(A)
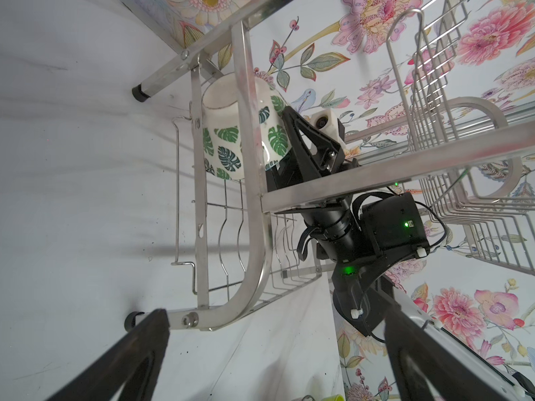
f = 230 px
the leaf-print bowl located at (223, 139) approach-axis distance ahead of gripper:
0.146 m
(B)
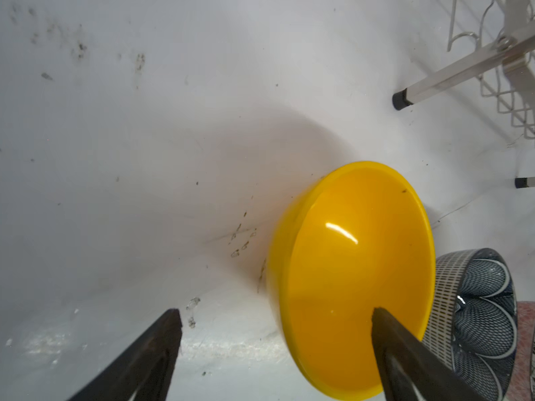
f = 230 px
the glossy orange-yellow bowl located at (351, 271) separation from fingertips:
0.096 m
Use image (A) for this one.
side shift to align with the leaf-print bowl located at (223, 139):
left: 0.046 m
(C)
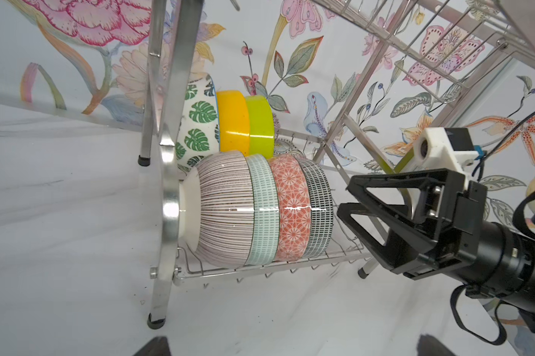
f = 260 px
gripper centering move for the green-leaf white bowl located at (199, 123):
left: 0.097 m; up: 0.040 m
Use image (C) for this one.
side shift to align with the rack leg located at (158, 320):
left: 0.128 m
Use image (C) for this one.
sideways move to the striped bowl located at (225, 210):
left: 0.054 m
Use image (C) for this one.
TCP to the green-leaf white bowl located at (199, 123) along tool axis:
0.220 m
